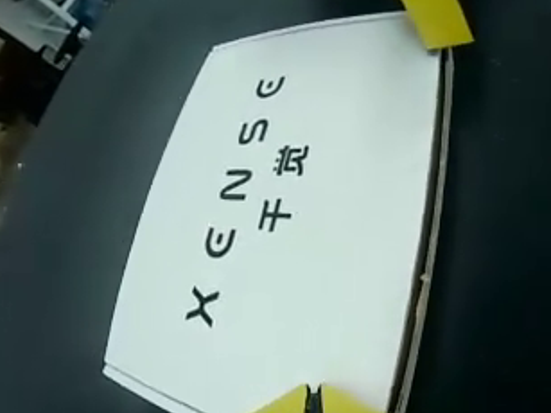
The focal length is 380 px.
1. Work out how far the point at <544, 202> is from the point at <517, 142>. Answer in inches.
Somewhere around 1.3 in.
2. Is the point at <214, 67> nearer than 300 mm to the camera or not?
yes
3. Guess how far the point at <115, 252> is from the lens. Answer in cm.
It's 27.1 cm away.
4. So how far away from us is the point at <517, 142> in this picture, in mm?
Approximately 150 mm.
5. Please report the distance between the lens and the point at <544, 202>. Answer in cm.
I'd estimate 13.4 cm.
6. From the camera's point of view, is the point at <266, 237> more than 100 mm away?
yes
